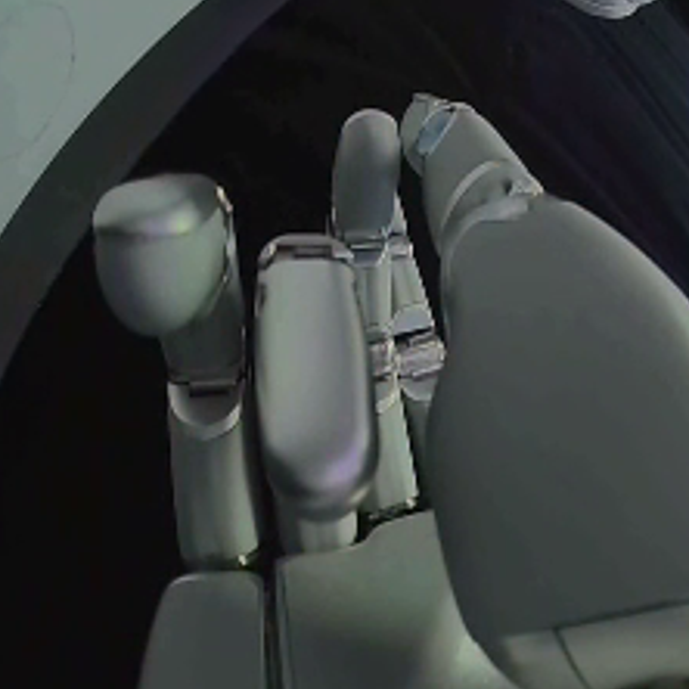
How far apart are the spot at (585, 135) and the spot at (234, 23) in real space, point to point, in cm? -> Around 102.1 centimetres.
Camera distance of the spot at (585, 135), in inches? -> Around 38.1 inches.
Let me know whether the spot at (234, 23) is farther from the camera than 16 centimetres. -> Yes.
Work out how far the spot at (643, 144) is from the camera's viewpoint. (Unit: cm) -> Around 107.5 centimetres.
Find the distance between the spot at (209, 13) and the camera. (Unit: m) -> Around 0.300 metres.
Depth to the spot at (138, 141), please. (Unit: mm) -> Around 319 millimetres.
